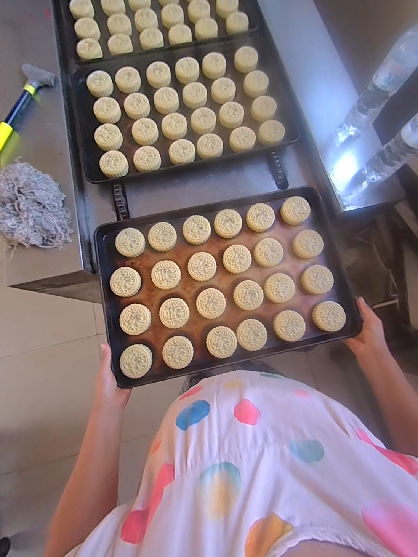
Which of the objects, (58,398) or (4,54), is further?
(58,398)

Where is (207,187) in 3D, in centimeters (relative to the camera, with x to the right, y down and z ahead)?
(-0.4, -25.7, 61.5)

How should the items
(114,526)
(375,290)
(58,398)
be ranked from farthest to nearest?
(58,398)
(375,290)
(114,526)

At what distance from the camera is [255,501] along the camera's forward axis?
0.655ft

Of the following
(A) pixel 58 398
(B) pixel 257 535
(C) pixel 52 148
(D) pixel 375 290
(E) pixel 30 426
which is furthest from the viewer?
(A) pixel 58 398

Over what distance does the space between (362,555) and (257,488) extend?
0.08 m

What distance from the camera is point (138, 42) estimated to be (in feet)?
2.28

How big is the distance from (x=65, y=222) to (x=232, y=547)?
61.1cm

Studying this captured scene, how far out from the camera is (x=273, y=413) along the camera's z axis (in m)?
0.29

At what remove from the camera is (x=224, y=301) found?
21.27 inches

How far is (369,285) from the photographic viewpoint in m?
1.09

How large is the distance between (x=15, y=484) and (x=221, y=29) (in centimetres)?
230.4

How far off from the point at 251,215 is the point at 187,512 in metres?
0.54

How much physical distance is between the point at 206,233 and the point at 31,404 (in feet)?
5.44

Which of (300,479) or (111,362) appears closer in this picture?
(300,479)

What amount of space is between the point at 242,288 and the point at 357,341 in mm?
284

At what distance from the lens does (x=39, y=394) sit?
1455mm

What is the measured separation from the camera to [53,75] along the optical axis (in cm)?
60.9

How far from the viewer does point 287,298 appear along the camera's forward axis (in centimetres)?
54.4

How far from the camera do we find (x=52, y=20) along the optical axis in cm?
65.7

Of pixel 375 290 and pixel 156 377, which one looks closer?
pixel 156 377

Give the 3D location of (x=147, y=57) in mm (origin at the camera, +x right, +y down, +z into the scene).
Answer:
(-184, -665, 646)

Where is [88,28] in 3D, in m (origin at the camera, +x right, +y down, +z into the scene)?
(-0.379, -0.789, 0.676)
